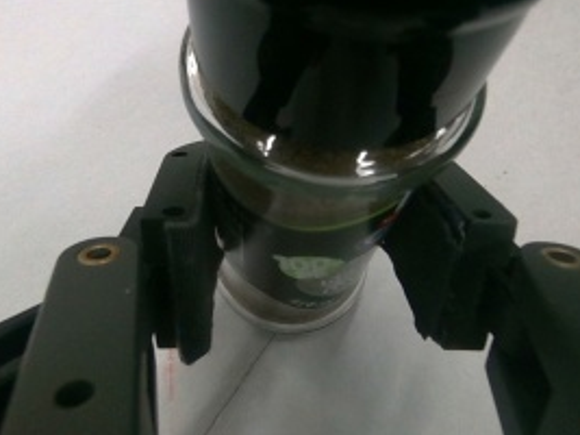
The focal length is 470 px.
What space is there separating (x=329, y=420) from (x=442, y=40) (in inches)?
3.97

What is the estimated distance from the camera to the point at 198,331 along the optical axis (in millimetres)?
70

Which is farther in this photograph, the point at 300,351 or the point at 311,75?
the point at 300,351

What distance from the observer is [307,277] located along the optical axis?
8.3cm

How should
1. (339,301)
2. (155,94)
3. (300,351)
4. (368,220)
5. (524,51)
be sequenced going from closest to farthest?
1. (368,220)
2. (339,301)
3. (300,351)
4. (155,94)
5. (524,51)

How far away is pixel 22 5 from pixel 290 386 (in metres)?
0.169

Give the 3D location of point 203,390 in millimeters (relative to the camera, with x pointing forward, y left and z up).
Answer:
(117, 22, -44)

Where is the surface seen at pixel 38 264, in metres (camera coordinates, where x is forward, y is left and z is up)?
(0.129, 0.071, -0.013)

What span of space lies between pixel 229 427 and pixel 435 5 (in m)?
0.105

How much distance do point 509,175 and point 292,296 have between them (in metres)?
0.100

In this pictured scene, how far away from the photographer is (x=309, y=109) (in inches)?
1.87

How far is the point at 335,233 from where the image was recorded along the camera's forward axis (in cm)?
6.9

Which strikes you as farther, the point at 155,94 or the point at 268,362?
the point at 155,94

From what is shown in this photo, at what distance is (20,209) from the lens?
0.136 m

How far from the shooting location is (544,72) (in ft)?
0.591

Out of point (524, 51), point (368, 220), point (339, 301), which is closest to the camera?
point (368, 220)

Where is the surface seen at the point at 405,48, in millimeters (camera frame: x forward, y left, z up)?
(40, -10, 14)

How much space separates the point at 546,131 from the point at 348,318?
0.100 meters

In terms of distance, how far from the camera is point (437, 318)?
7.3 centimetres

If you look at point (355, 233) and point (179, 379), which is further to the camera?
point (179, 379)

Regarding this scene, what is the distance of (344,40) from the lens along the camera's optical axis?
0.130 feet

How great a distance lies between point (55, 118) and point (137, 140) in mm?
29

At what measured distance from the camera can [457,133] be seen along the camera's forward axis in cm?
5.7
